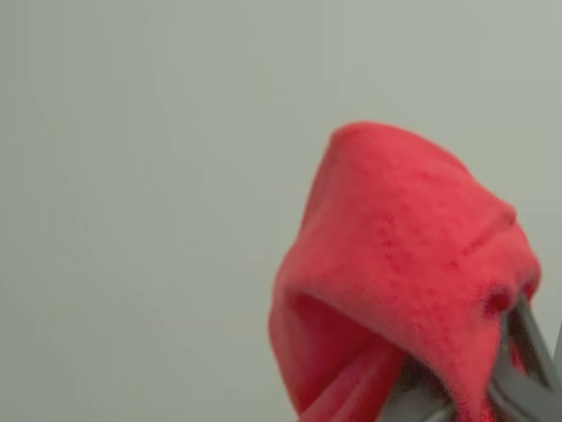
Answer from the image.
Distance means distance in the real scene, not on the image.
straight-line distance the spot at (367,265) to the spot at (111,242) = 49.6 centimeters.
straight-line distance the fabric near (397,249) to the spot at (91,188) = 48.5 centimeters.
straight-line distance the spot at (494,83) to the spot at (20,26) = 40.9 centimeters.
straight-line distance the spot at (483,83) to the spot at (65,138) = 37.9 centimeters.
